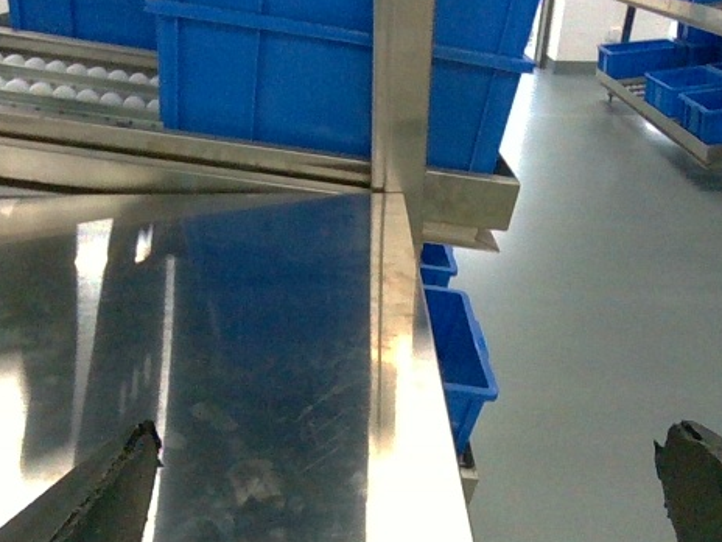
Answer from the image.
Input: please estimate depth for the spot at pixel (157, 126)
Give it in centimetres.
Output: About 84 cm
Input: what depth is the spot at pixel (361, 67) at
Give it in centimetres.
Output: About 79 cm
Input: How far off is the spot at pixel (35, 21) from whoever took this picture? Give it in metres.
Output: About 1.19 m
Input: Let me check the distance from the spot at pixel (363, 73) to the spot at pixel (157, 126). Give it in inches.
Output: About 11 in
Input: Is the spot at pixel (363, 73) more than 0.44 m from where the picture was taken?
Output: Yes
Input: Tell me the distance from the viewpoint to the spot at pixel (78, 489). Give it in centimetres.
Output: About 8 cm
